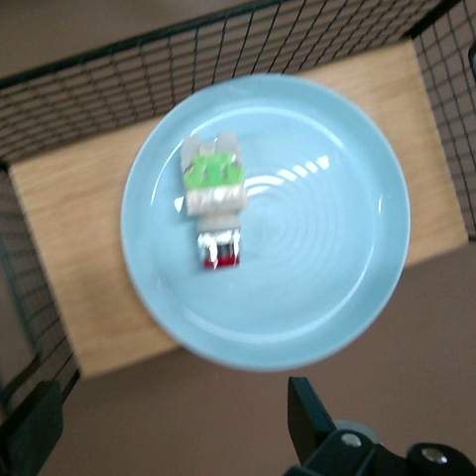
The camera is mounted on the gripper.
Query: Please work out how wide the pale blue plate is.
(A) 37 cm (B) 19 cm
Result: (B)
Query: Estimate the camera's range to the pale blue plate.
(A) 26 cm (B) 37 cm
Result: (A)
